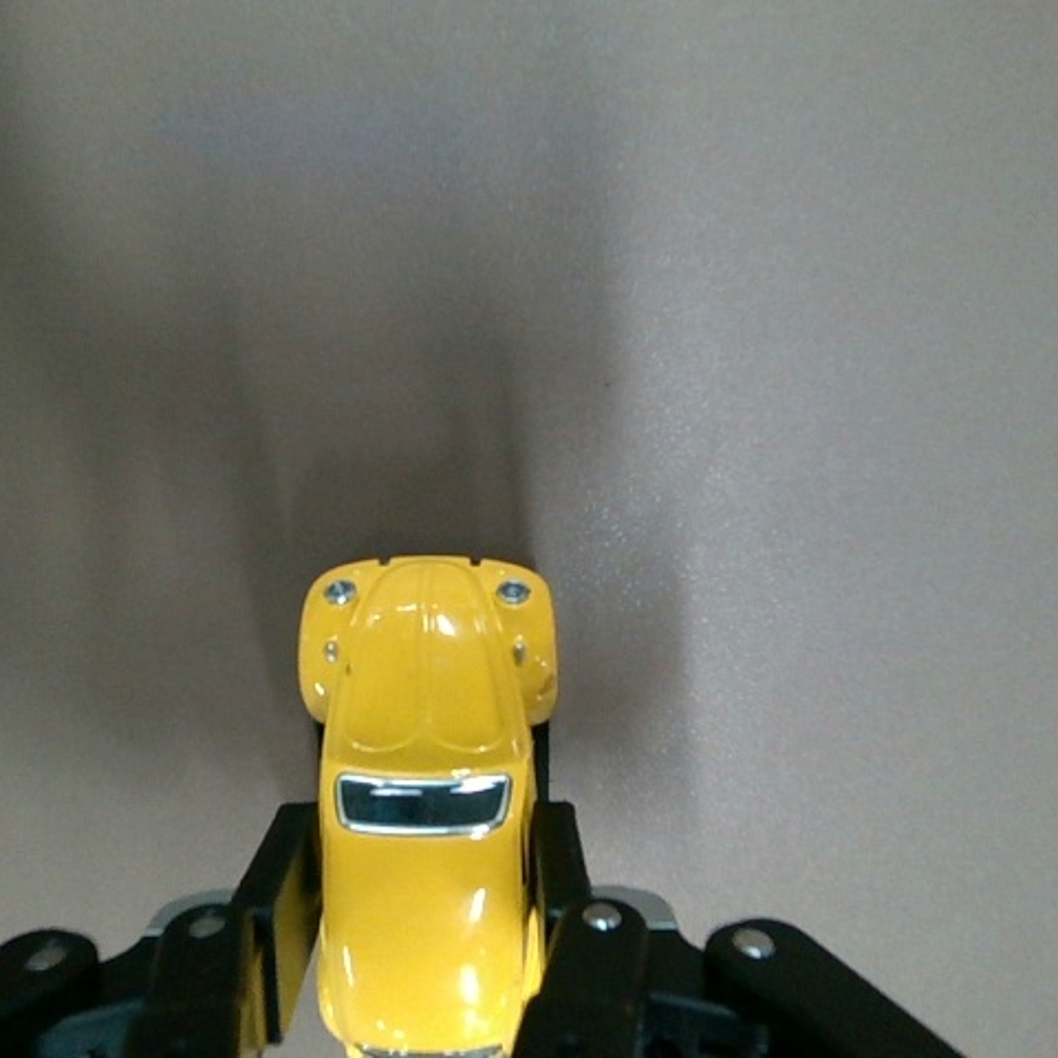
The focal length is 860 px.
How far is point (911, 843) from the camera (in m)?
0.176
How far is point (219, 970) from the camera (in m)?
0.103
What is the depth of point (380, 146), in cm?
15.5
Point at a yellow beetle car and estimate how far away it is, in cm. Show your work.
Pixel: (426, 655)
Opposite edges: (320, 806), (532, 806)
Size in pixels = 532 - 320 = 212 px
Real size: about 3.2 cm
Depth = focal length * real size / size in pixels = 860 * 3.2 / 212 = 13.0 cm
